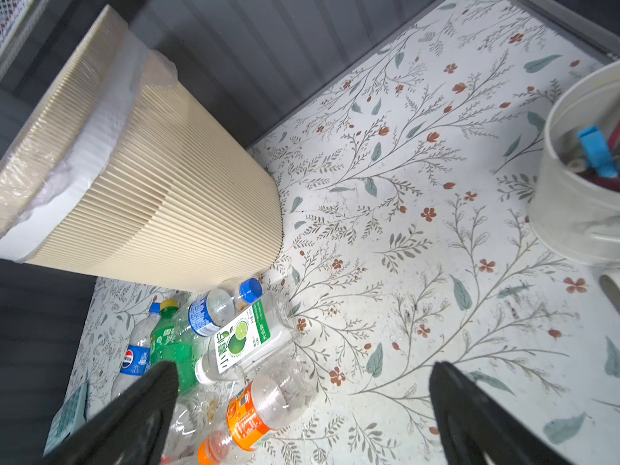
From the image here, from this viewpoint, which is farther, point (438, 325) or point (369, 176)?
point (369, 176)

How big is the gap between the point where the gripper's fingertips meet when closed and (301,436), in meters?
0.27

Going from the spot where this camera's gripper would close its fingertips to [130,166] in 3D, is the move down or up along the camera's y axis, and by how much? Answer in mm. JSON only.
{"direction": "up", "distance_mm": 105}

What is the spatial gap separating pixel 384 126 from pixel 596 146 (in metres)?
0.25

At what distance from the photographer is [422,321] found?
0.912 feet

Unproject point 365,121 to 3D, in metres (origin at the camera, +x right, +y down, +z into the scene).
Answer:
(0.089, -0.169, 0.422)

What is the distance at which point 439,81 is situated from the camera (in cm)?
37.1

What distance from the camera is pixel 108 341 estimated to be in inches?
24.09

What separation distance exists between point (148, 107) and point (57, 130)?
0.08 metres

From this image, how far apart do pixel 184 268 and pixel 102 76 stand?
8.45 inches

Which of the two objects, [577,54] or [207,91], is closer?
[577,54]

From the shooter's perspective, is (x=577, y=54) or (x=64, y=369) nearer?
(x=577, y=54)

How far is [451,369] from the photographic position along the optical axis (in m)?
0.09

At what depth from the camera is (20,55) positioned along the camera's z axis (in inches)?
15.82

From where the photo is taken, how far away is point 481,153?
1.003 feet

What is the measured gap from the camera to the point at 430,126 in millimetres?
354

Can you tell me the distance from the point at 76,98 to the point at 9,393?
2.636 ft

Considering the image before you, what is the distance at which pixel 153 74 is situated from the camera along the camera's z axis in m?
0.27

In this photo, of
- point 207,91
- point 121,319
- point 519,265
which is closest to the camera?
point 519,265

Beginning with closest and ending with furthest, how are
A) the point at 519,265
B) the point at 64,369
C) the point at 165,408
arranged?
1. the point at 165,408
2. the point at 519,265
3. the point at 64,369

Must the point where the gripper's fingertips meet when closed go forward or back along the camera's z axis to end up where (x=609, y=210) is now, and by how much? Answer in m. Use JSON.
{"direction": "forward", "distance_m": 0.062}

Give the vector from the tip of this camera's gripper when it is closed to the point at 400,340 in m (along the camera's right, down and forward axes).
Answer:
(0.099, 0.059, 0.187)

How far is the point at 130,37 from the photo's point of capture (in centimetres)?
26.5

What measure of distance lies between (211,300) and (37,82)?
0.47 meters

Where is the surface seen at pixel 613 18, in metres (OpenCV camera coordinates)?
(0.355, -0.235, 0.309)

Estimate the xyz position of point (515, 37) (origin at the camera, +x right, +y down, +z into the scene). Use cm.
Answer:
(26.3, -23.5, 33.4)

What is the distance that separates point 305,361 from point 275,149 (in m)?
0.37
